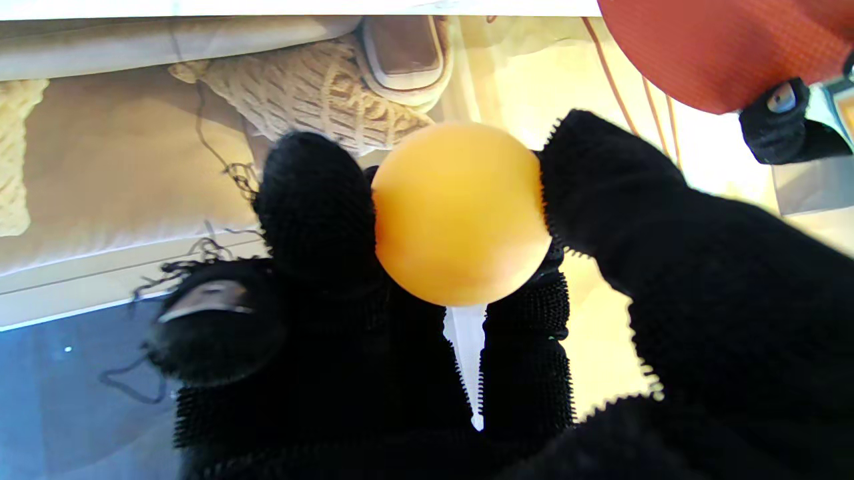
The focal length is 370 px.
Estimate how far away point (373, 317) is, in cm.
8.6
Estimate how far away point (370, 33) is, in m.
0.484
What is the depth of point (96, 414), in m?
0.397
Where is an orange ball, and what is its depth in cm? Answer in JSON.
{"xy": [464, 239], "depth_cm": 8.7}
